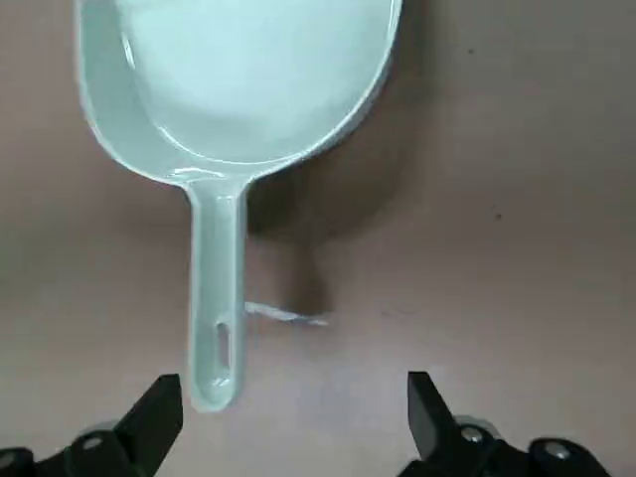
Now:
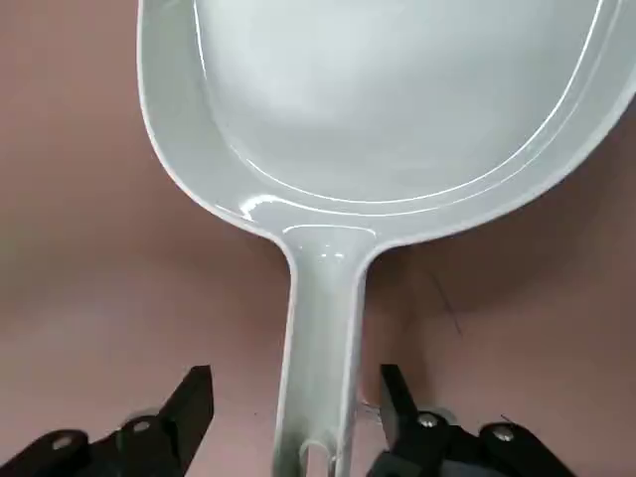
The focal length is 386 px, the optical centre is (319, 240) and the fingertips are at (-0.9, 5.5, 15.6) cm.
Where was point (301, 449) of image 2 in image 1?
[214, 331]
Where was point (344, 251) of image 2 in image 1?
[233, 189]
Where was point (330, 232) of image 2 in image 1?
[227, 181]
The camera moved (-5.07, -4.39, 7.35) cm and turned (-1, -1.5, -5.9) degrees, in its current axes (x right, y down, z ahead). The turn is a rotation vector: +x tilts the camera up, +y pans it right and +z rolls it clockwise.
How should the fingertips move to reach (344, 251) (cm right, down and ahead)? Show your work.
Same point in image 1: (233, 189)
Lens distortion: small
With the camera's turn undone = (233, 189) rotated by (1, 1.5, 5.9) degrees = (249, 174)
Shift in x = 249 - 344 = -95 px
Pixels from centre = 249 - 319 = -70 px
Depth = (focal length · move right - pixels from centre · move ahead) / shift = (386 · (-5.07) - (-70) · 7.35) / (-95) = (-1957.02 - (-514.5)) / (-95) = -1442.52 / (-95) = 15.2 cm
Right of the camera = (x - centre x) · depth / focal length = (344 - 319) · 15.2 / 386 = 1.0 cm
Down from the camera = (y - centre y) · depth / focal length = (251 - 240) · 15.2 / 386 = 0.4 cm
From the fingertips = (right, down, depth) - fingertips = (1.0, 0.4, 15.2) - (-0.9, 5.5, 15.6) = (1.9, -5.1, -0.4) cm
If I closed now, would that point be between the fingertips? no
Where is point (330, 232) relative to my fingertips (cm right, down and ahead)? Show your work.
Same point in image 1: (227, 181)
Lens distortion: small
With the camera's turn undone = (227, 181) rotated by (1, 1.5, 5.9) degrees = (244, 166)
Shift in x = 244 - 330 = -86 px
Pixels from centre = 244 - 319 = -75 px
Depth = (focal length · move right - pixels from centre · move ahead) / shift = (386 · (-5.07) - (-75) · 7.35) / (-86) = (-1957.02 - (-551.25)) / (-86) = -1405.77 / (-86) = 16.3 cm
Right of the camera = (x - centre x) · depth / focal length = (330 - 319) · 16.3 / 386 = 0.5 cm
Down from the camera = (y - centre y) · depth / focal length = (232 - 240) · 16.3 / 386 = -0.3 cm
From the fingertips = (right, down, depth) - fingertips = (0.5, -0.3, 16.3) - (-0.9, 5.5, 15.6) = (1.4, -5.8, 0.7) cm
If I closed now, would that point be between the fingertips? no
